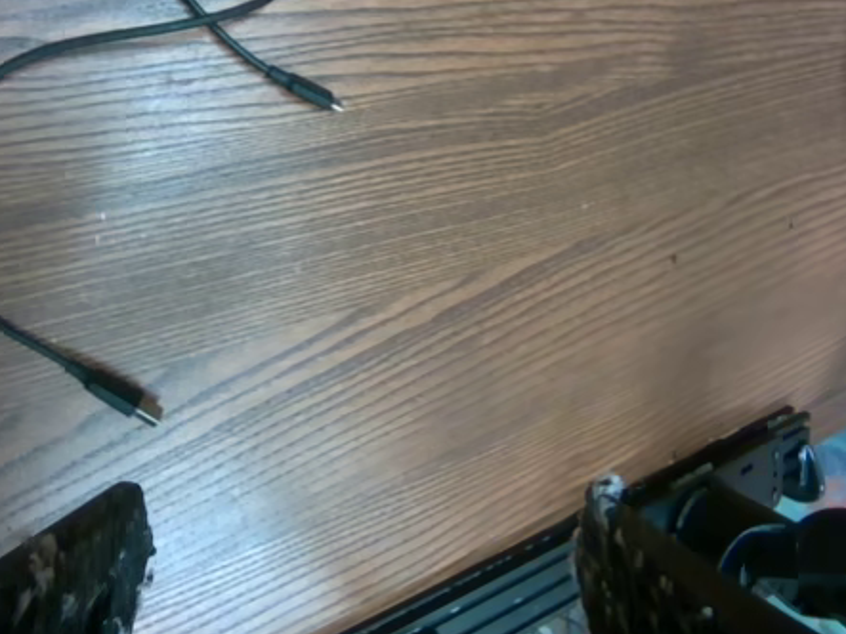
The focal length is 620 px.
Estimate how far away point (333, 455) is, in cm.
36.3
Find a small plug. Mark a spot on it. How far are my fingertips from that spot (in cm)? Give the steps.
Where the fingertips would meet: at (366, 520), depth ≈ 9.5 cm
Small plug: at (109, 386), depth ≈ 29.5 cm
Ahead = object depth − fingertip depth = 29.5 − 9.5 = 20.0 cm
Right of the fingertips ≈ -12.4 cm
Down from the fingertips ≈ 0.7 cm
Distance = √(ahead² + right² + down²) = √(20.0² + (-12.4)² + 0.7²) = 23.5 cm
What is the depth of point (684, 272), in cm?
45.4
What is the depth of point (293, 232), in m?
0.32
